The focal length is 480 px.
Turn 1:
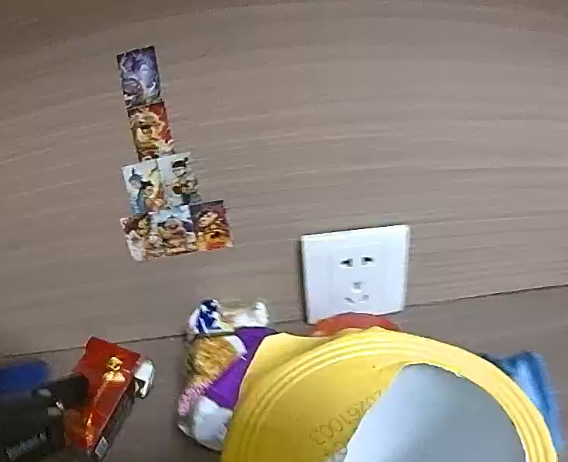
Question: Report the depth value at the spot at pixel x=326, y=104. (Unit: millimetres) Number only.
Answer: 325

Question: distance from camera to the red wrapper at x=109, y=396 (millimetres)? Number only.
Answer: 306

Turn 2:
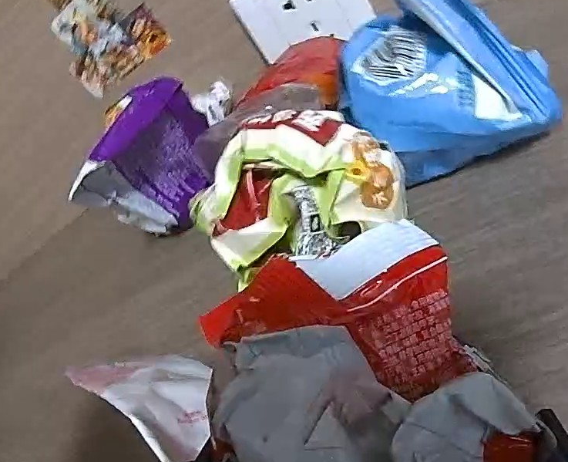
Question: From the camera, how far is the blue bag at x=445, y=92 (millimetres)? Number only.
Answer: 157

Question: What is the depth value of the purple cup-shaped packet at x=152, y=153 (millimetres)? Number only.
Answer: 252

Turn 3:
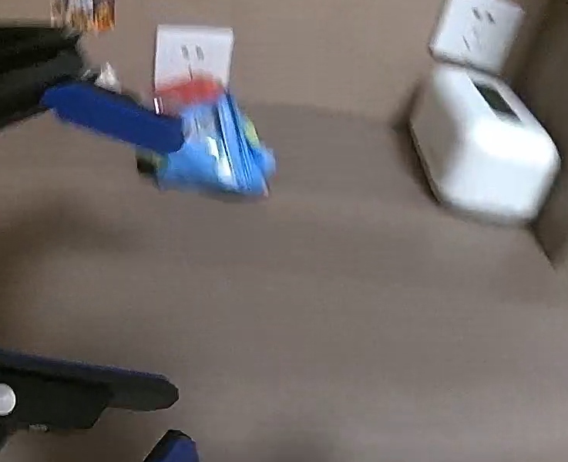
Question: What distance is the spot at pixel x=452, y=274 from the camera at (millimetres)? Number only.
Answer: 357

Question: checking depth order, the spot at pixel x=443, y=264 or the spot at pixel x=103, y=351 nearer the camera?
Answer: spot at pixel x=103, y=351

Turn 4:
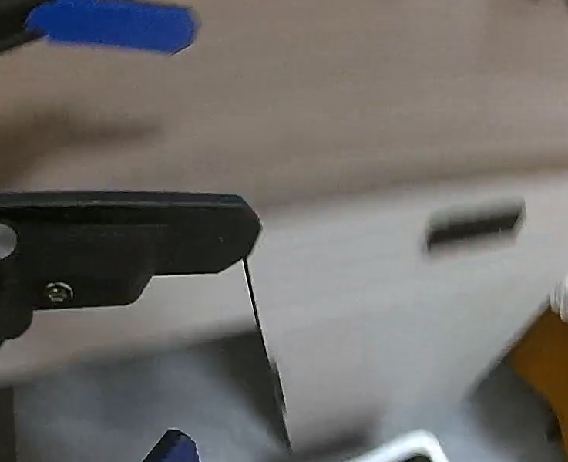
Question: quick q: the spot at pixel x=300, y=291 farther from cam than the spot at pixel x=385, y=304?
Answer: no

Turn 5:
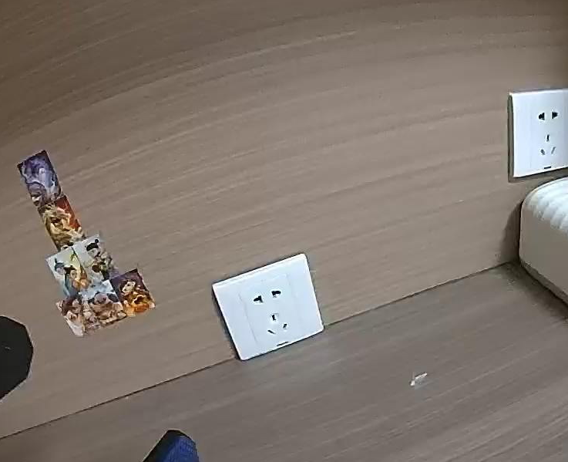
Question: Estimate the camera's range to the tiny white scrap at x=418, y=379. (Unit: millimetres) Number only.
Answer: 357

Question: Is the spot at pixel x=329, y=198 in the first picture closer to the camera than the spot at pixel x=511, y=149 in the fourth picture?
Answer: no

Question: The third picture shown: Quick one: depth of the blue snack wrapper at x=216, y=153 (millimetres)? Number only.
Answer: 362

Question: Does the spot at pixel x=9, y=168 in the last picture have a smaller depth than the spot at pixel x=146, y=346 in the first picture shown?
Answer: yes

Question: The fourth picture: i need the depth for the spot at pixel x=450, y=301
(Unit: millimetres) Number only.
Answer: 415

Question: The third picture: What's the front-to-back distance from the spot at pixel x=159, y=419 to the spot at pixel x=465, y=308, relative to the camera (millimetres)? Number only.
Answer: 89

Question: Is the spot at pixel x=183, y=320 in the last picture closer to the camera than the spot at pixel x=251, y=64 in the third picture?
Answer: yes

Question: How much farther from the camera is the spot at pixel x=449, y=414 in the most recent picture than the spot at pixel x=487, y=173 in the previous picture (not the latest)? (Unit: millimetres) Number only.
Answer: 65

